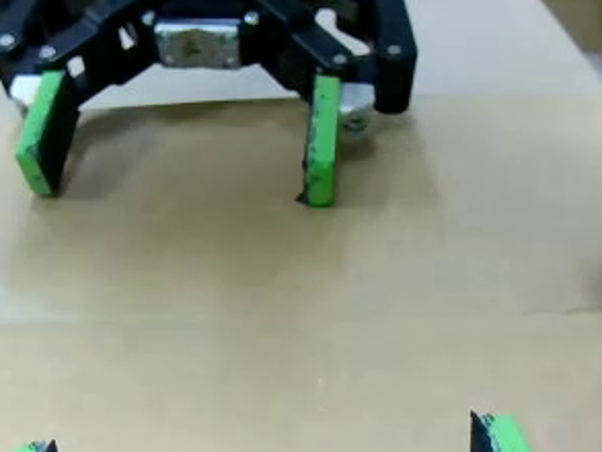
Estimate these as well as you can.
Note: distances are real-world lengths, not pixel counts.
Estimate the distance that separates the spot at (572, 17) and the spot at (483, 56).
Approx. 207.4 cm.

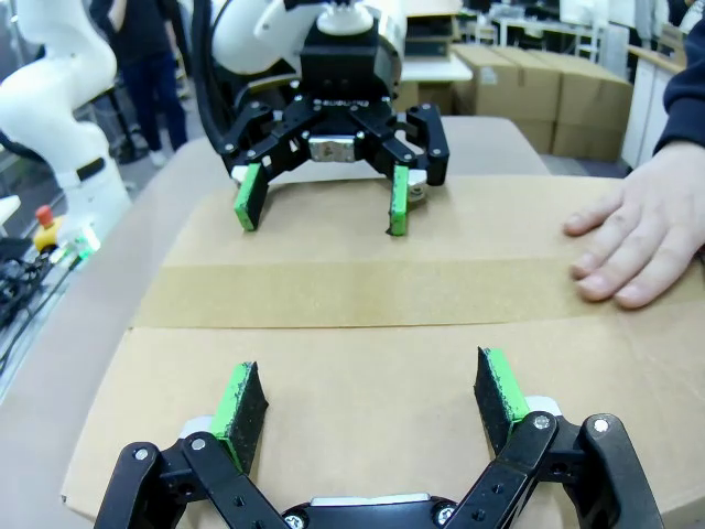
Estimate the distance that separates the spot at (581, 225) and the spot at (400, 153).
Approx. 11.9 cm.

